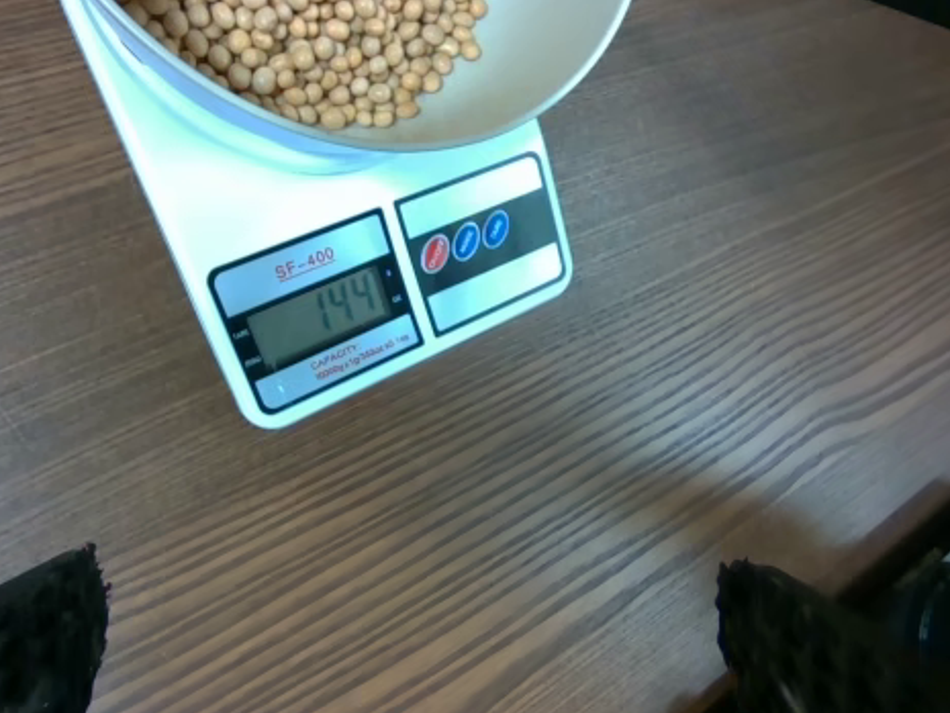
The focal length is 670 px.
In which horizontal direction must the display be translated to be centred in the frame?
Right
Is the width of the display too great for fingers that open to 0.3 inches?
Yes
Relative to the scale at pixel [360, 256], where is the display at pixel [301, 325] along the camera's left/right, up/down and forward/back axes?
0.8 inches left, 1.0 inches down, 0.2 inches back
